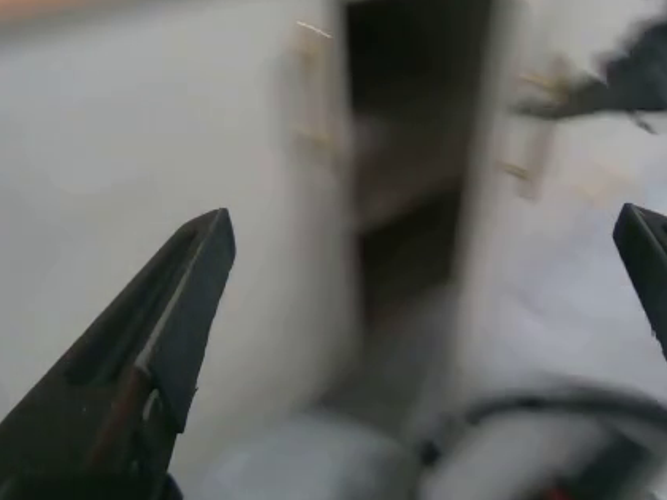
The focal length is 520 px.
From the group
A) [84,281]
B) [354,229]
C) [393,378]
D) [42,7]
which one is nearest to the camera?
[42,7]

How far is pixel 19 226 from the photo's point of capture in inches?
16.59

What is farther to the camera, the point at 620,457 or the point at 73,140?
the point at 620,457

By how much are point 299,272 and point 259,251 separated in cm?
7.8

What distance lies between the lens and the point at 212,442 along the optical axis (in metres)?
0.779

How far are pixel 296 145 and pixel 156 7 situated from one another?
19.0cm

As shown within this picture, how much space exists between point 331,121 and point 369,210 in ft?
0.591

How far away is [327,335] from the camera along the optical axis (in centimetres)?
78.7

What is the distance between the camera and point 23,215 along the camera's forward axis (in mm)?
418

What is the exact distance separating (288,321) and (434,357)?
390mm

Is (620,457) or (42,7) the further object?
(620,457)

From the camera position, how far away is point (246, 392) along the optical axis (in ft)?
2.469

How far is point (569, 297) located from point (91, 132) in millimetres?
966

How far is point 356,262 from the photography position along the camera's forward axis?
729 mm

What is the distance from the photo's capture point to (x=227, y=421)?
2.534ft

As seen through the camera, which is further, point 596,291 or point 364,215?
point 596,291

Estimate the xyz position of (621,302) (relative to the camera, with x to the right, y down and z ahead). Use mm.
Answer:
(617, 112, 1036)

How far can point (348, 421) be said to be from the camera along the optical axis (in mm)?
902

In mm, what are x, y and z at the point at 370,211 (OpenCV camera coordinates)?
(51, -51, 678)

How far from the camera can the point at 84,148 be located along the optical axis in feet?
1.354

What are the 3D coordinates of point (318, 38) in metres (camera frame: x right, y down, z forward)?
(-0.012, -0.186, 0.454)

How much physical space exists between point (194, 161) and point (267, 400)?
44.9cm

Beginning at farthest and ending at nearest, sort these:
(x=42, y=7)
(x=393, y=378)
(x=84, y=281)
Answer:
(x=393, y=378)
(x=84, y=281)
(x=42, y=7)
